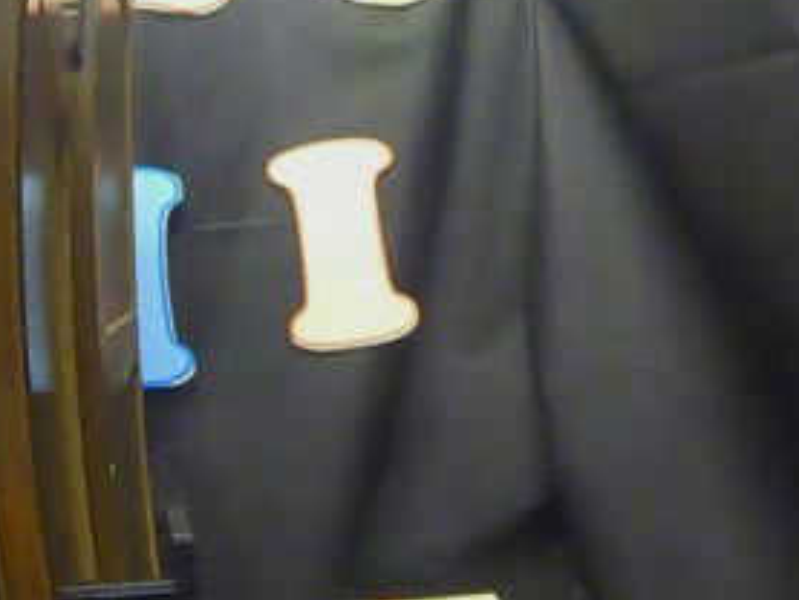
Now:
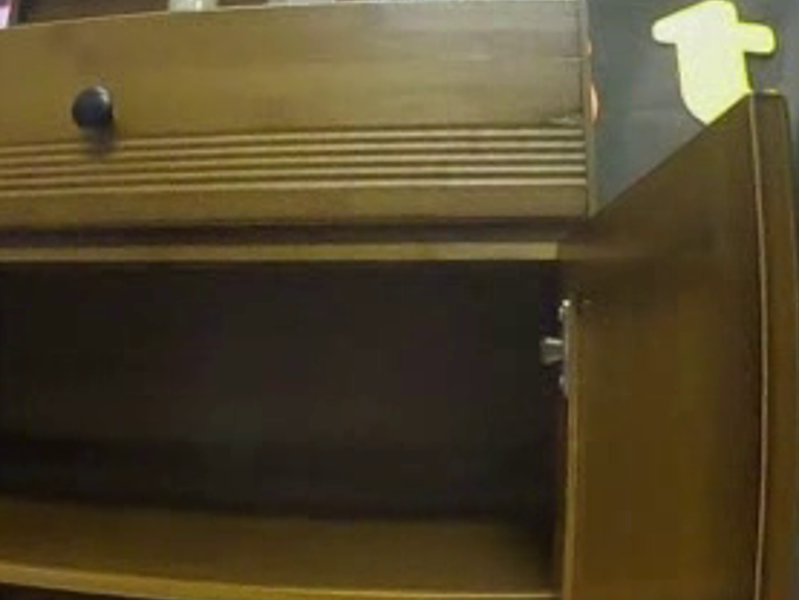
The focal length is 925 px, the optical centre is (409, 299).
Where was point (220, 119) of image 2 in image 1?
out of view
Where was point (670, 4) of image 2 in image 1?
out of view
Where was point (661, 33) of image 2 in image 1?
out of view
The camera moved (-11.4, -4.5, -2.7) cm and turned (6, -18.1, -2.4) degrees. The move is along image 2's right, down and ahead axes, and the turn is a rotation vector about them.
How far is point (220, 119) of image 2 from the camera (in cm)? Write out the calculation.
Match in image 1: out of view, so can't triangulate
Depth by eye ≈ 49.8 cm
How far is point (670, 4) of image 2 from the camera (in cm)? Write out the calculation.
Match in image 1: out of view, so can't triangulate
Depth by eye ≈ 140.0 cm
